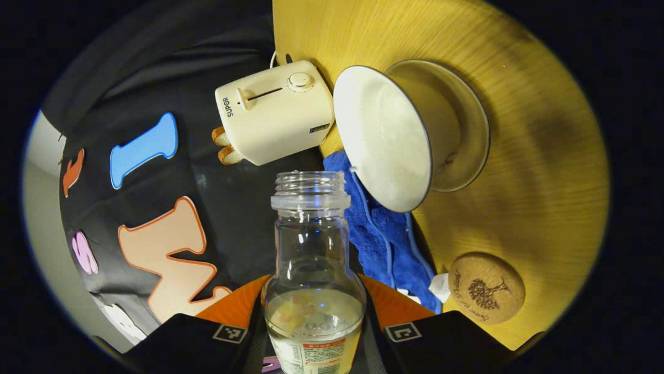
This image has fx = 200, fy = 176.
What's the distance from my viewpoint to pixel (250, 239)? (in cm) -> roughly 38.4 cm
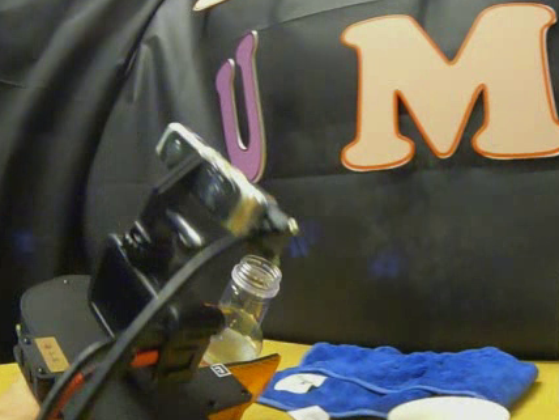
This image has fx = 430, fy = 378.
What's the distance from my viewpoint to pixel (294, 127)? (in cm) -> roughly 79.6 cm
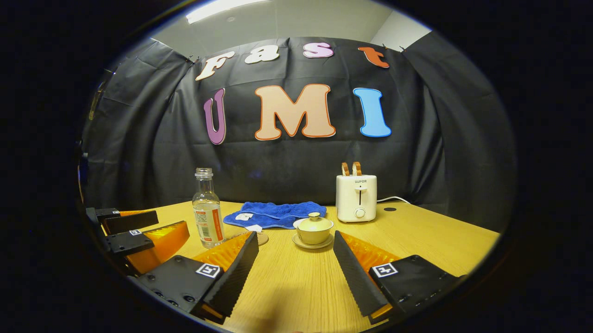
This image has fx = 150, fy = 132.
What's the distance from my viewpoint to the blue towel at pixel (273, 213)? (in cm) -> roughly 49.7 cm
